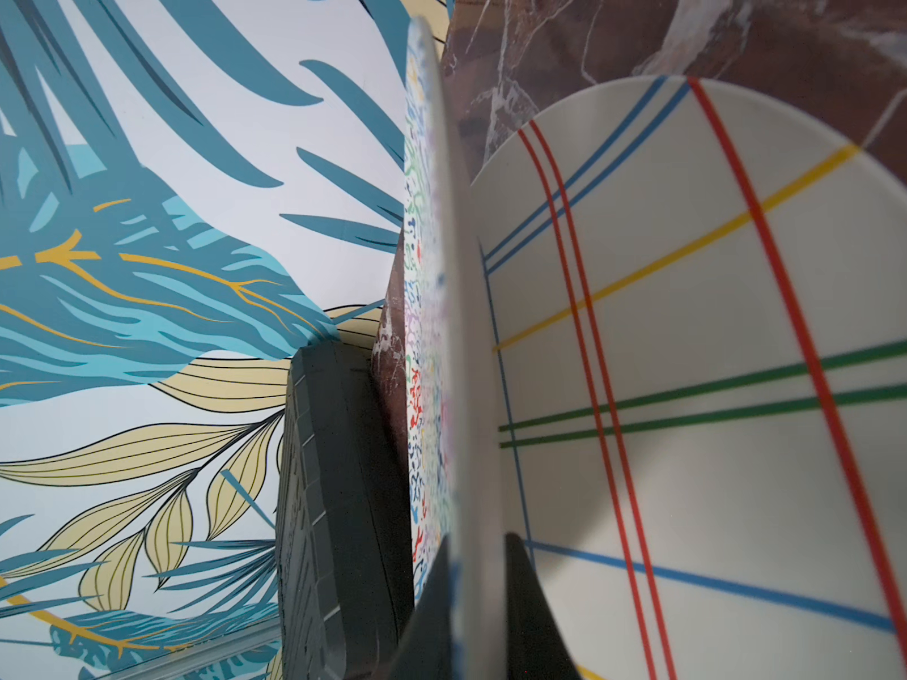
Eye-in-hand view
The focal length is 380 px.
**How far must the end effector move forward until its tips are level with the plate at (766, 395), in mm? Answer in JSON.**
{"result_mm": 21}

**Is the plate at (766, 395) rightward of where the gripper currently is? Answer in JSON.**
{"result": true}

